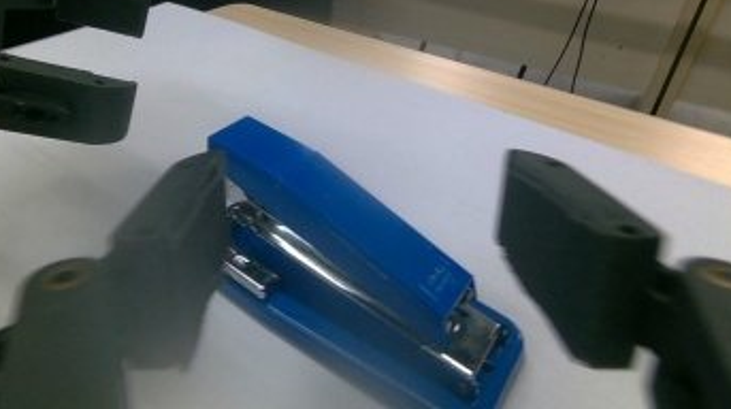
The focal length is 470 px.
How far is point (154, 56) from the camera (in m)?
0.399
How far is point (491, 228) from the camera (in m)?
0.220
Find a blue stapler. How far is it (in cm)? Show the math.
Pixel: (342, 275)
Edge pixels: (295, 344), (397, 215)
Apparent span = sqrt((397 - 295)**2 + (344 - 215)**2) = 164 px
Actual span ~ 6.1 cm
Distance = focal length * actual span / apparent span = 470 * 6.1 / 164 = 17.5 cm
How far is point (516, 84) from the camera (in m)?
0.392
